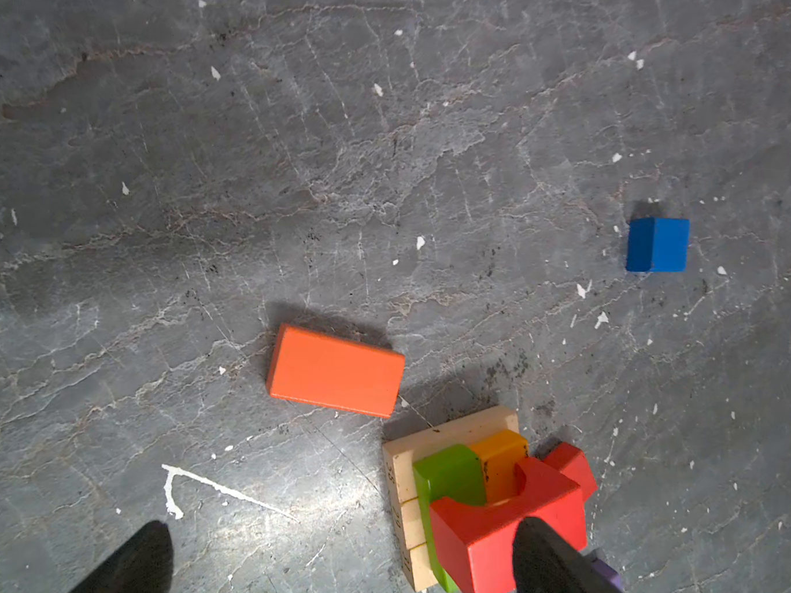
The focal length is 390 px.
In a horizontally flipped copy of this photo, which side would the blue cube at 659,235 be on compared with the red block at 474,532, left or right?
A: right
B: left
B
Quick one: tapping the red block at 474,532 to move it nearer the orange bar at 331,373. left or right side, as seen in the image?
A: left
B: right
B
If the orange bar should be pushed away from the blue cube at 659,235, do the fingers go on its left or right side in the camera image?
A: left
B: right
B
